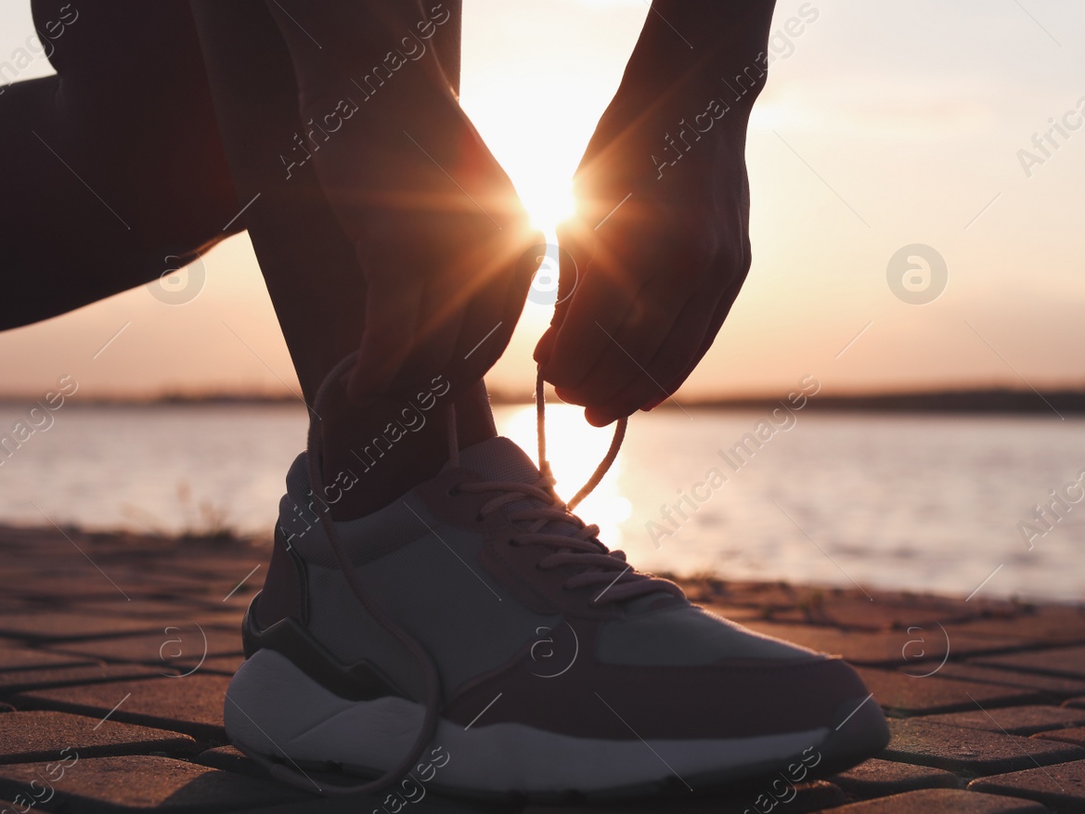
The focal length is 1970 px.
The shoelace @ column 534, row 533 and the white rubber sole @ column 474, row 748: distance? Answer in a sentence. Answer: distance from the shoelace @ column 534, row 533 to the white rubber sole @ column 474, row 748 is roughly 9.6cm
